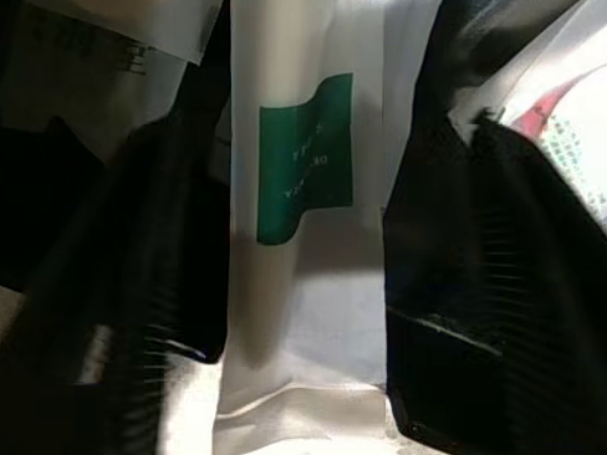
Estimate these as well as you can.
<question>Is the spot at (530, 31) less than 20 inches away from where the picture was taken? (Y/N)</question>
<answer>Y</answer>
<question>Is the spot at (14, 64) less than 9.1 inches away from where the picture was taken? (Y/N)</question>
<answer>Y</answer>
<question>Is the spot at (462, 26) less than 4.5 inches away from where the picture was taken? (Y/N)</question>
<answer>N</answer>
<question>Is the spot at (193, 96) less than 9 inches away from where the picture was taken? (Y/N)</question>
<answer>Y</answer>
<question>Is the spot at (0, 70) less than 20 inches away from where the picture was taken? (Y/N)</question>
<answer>Y</answer>
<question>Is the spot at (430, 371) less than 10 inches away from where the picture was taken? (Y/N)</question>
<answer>Y</answer>
